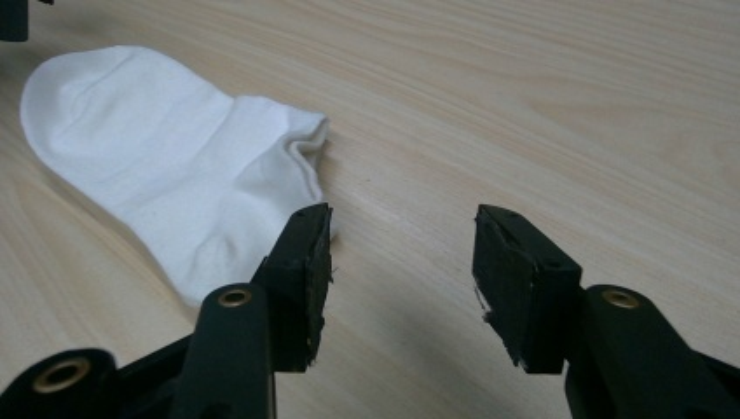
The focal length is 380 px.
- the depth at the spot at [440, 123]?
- approximately 18.1 centimetres
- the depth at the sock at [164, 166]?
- approximately 17.7 centimetres
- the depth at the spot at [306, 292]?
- approximately 7.0 centimetres
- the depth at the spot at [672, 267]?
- approximately 13.4 centimetres
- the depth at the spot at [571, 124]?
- approximately 17.3 centimetres
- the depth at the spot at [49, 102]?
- approximately 19.1 centimetres
